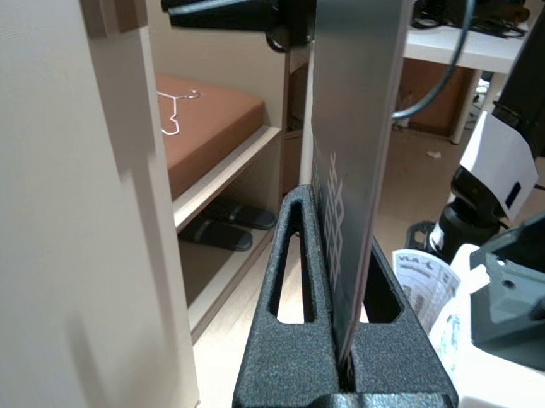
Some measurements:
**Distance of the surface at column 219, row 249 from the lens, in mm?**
Around 1377 millimetres

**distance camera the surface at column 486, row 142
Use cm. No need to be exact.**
Around 52 centimetres

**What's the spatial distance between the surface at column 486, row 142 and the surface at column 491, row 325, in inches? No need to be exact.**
Around 14 inches

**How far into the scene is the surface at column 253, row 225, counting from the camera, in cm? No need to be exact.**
Around 144 centimetres

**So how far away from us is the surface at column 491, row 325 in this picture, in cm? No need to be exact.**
Around 25 centimetres

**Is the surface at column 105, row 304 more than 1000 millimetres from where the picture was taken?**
Nope

